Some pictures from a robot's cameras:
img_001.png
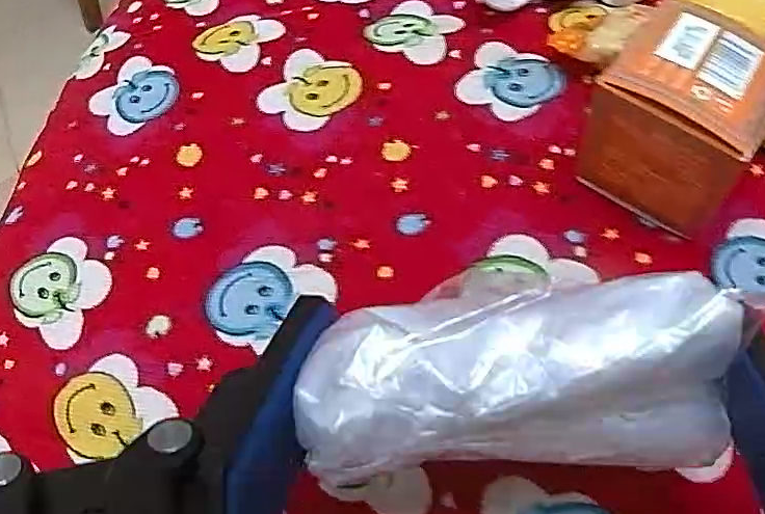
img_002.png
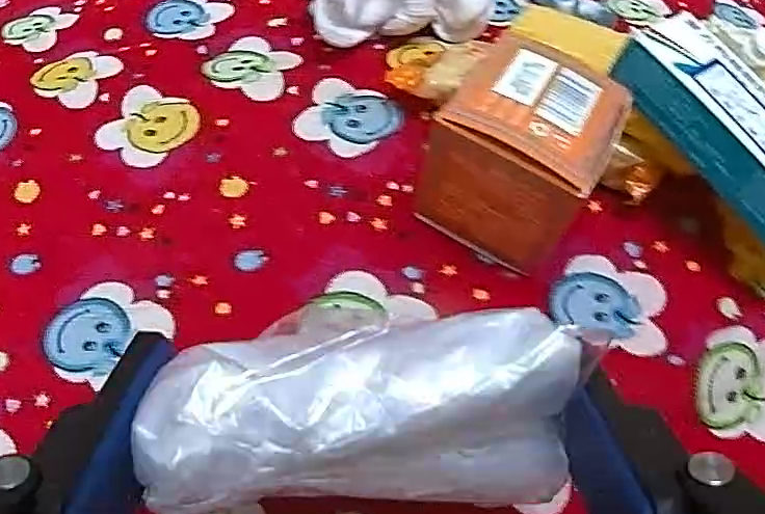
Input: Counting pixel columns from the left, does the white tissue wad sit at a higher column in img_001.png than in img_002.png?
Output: yes
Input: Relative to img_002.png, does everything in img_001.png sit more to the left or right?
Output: right
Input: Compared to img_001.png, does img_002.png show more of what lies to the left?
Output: no
